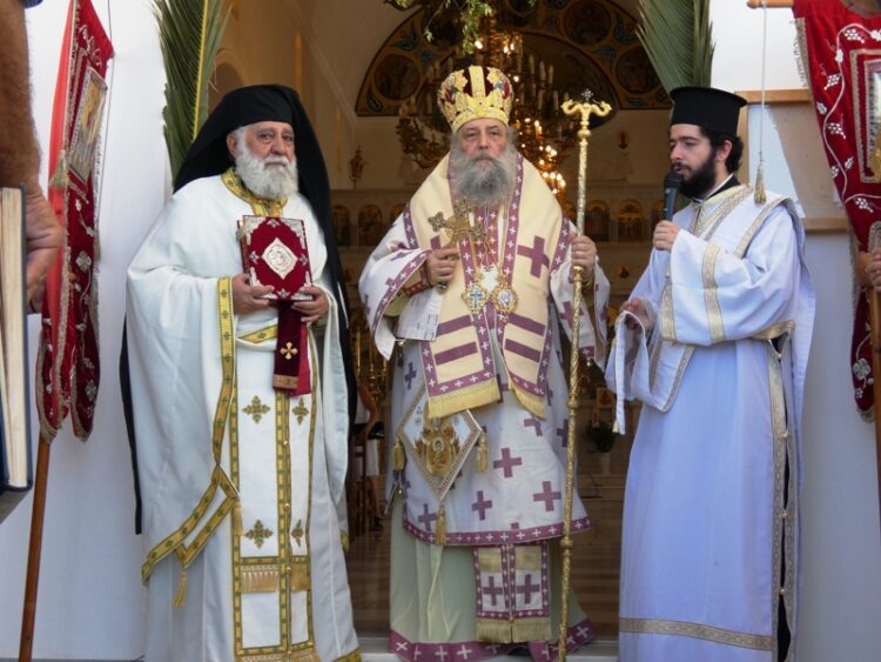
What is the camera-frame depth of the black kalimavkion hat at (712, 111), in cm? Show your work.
Edges: (670, 91), (745, 105)
Real span across the line of sight ≈ 22.1 cm
Apparent span = √((745 - 670)² + (105 - 91)²) = 76 px
Focal length ≈ 1400 px
Depth = focal length × real span / apparent span = 1400 × 22.1 / 76 = 407.1 cm
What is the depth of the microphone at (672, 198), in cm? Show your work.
Edges: (673, 170), (669, 220)
Real span across the line of sight ≈ 14.1 cm
Apparent span = √((673 - 669)² + (220 - 170)²) = 50 px
Depth = focal length × real span / apparent span = 1400 × 14.1 / 50 = 394.8 cm
